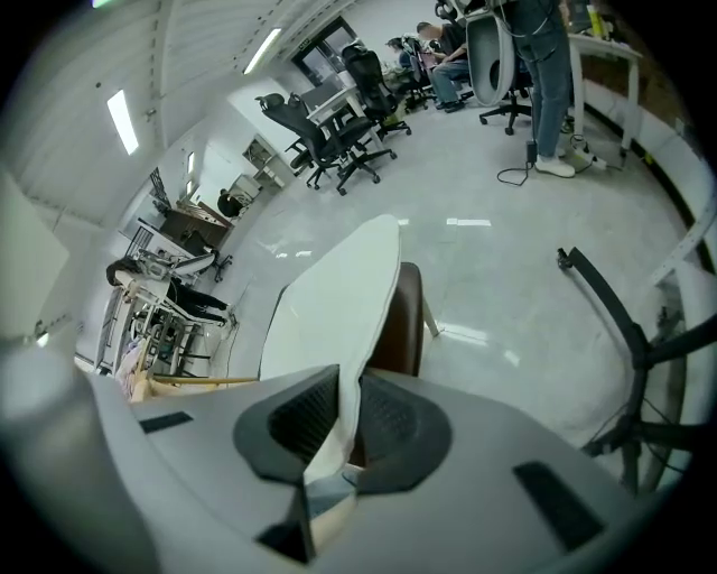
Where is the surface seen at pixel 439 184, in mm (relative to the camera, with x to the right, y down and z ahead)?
(547, -627, 876)

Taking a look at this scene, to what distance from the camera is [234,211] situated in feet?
12.777

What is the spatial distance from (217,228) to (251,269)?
13.651ft

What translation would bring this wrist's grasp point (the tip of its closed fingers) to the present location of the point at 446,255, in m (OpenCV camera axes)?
(0.424, -0.190, 0.566)

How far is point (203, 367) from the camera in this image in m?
1.722

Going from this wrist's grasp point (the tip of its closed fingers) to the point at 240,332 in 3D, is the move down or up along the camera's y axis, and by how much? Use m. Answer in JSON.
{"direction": "down", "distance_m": 0.390}

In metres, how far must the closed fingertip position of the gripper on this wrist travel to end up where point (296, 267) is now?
1.330

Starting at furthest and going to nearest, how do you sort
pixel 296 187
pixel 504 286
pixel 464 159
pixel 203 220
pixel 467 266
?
pixel 203 220 > pixel 296 187 > pixel 464 159 > pixel 467 266 > pixel 504 286

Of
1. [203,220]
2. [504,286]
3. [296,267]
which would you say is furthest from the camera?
[203,220]

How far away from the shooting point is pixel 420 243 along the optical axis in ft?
2.544

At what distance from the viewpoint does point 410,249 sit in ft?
2.608

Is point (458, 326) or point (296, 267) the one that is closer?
point (458, 326)

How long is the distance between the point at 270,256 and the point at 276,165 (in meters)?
2.571

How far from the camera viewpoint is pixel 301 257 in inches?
53.77

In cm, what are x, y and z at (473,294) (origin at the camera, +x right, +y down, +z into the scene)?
(45.0, 2.8, 54.1)

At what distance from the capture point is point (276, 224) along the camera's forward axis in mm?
2303

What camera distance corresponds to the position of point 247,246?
2810 millimetres

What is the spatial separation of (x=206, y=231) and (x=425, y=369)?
20.995 feet

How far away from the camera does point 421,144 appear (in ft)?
3.970

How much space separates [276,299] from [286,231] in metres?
0.983

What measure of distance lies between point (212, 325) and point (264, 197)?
3.233 m

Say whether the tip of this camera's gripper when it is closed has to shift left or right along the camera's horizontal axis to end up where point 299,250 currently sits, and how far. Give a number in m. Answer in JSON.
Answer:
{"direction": "left", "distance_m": 0.445}

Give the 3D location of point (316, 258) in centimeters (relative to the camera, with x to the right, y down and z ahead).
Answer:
(-25.3, -20.9, 122.9)

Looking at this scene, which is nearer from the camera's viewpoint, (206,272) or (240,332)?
(240,332)

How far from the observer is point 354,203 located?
1.301 m

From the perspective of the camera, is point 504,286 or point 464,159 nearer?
point 504,286

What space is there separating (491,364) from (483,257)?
0.406 m
